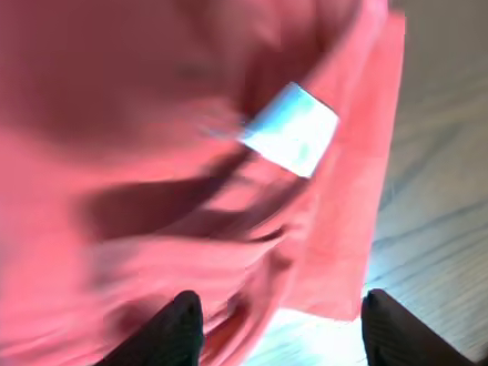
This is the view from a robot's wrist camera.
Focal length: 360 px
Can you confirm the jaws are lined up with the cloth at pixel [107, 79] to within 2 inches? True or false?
False
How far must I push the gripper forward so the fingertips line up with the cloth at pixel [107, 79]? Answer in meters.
It's 0.127 meters.
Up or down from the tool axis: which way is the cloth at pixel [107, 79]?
It's up in the gripper's frame.
